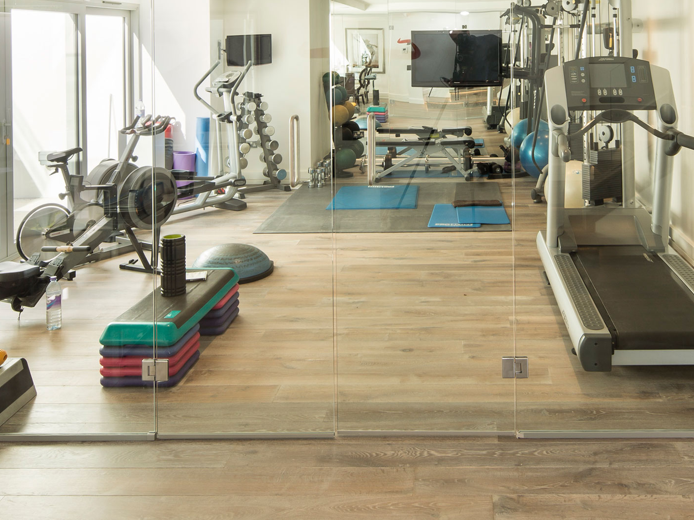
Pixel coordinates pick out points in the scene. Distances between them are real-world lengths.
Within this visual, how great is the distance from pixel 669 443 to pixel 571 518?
810 mm

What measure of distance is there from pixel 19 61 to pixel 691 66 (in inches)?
113

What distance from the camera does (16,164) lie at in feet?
13.1

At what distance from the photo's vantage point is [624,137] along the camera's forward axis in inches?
142

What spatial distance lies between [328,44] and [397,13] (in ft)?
1.06

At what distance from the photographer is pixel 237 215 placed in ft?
12.9

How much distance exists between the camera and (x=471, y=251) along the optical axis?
382cm

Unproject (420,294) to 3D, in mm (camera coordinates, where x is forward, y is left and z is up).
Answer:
(3824, -327, -146)

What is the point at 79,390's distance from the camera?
4.08 meters

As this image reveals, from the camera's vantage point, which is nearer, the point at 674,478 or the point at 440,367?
the point at 674,478

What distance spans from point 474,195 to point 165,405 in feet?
5.36

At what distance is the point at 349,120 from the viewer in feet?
12.5

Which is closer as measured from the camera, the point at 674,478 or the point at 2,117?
the point at 674,478

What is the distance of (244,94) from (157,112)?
38 cm

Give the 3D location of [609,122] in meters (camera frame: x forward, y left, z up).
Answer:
(3.62, -1.12, 0.59)

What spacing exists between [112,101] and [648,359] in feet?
8.45

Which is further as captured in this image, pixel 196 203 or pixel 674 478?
pixel 196 203

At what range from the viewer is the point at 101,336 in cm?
405

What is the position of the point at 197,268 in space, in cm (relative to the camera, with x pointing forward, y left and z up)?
(398, 64, -3)

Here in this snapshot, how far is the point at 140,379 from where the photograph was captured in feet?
13.3

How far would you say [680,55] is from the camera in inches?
139
